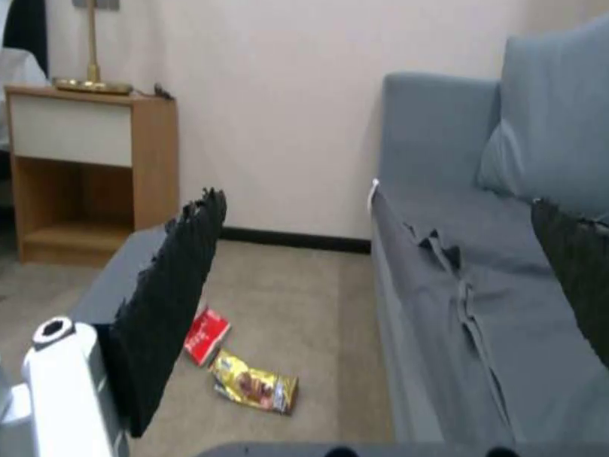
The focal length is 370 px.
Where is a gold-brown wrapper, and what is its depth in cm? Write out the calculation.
Location: (263, 390)
Opposite edges: (210, 368), (295, 400)
Size in the image = √((295 - 210)² + (400 - 368)²) = 91 px
Physical size ≈ 20.2 cm
Depth = focal length · physical size / size in the image = 370 · 20.2 / 91 = 82.1 cm
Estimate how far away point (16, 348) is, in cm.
87.6
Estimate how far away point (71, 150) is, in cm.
117.7
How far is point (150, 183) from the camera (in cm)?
130.8
